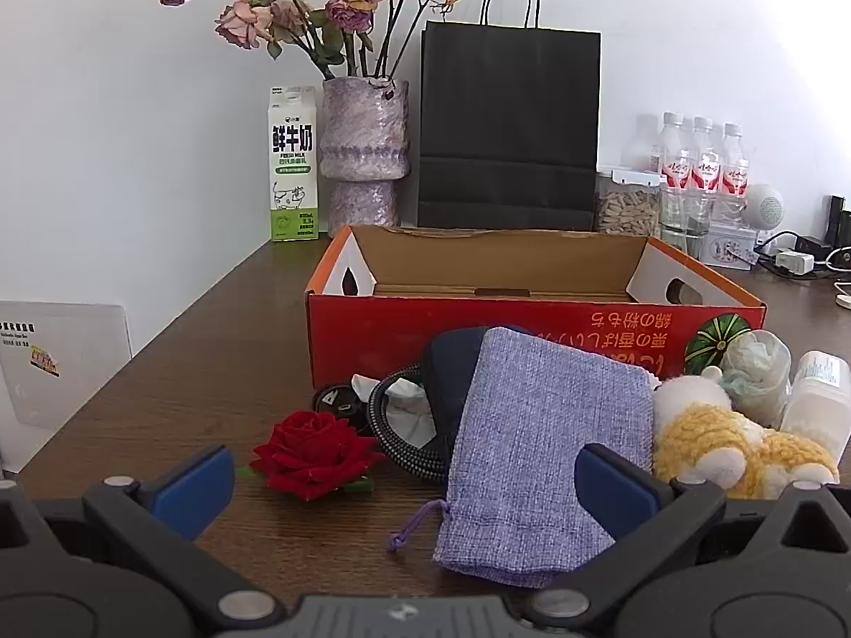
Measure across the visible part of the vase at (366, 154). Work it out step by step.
Real span: about 12.8 cm
Edges: (319, 155), (408, 154)
Span in the image = sqrt((408 - 319)^2 + (155 - 154)^2) = 89 px
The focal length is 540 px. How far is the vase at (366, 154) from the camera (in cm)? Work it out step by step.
Depth = focal length * real span / span in the image = 540 * 12.8 / 89 = 77.7 cm
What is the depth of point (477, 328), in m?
0.319
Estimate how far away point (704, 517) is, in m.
0.078
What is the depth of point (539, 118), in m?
0.702
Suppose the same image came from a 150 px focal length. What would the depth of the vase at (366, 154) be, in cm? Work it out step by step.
Depth = focal length * real span / span in the image = 150 * 12.8 / 89 = 21.6 cm
